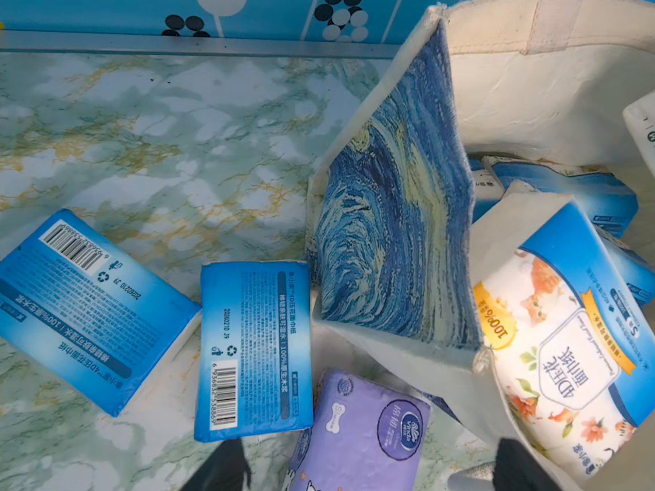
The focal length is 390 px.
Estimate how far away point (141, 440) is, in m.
0.333
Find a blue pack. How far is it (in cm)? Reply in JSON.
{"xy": [69, 298], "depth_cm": 28.6}
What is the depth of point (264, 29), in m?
0.491
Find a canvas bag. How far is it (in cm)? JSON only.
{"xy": [558, 53], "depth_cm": 24.7}
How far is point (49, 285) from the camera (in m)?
0.284
